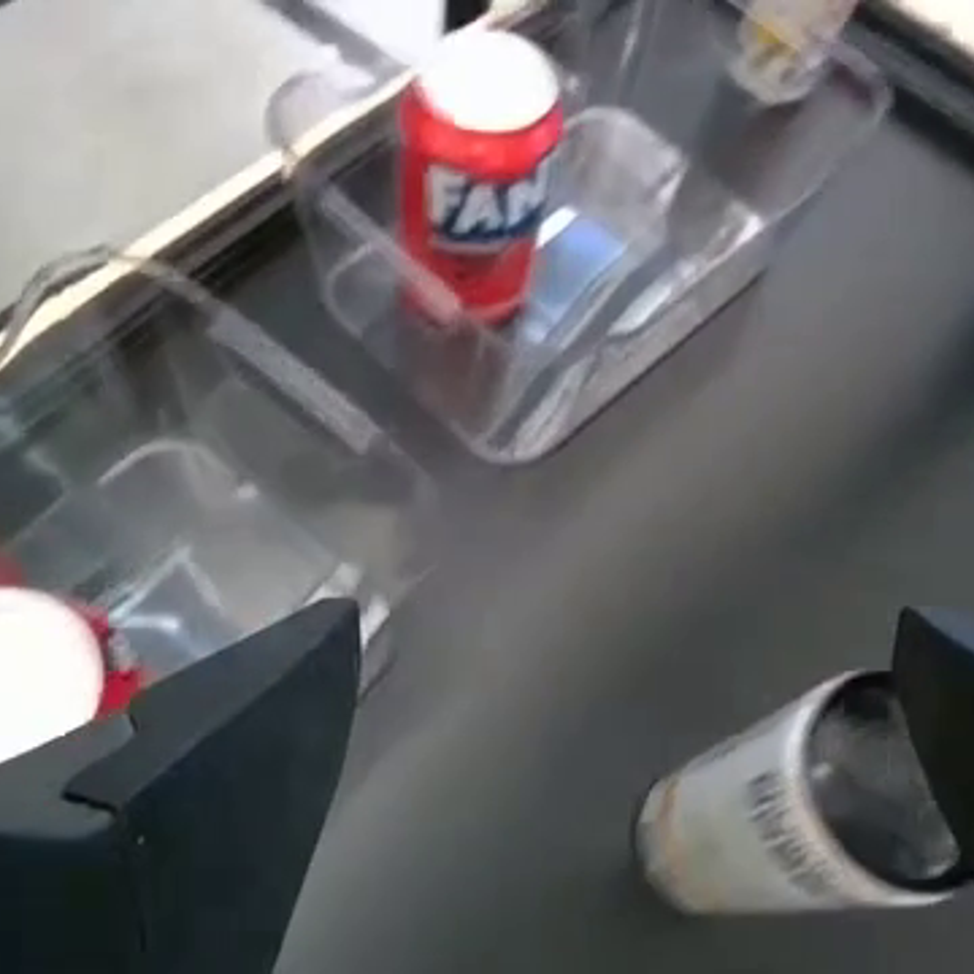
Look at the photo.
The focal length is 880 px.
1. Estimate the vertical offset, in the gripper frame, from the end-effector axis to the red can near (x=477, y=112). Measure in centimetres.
8 cm up
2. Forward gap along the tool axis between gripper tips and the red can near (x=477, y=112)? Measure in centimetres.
27 cm
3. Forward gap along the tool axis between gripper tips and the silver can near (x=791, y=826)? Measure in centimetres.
8 cm
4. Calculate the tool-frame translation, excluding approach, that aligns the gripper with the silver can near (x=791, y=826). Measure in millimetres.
49 mm right / 95 mm down
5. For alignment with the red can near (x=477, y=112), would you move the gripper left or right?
Left
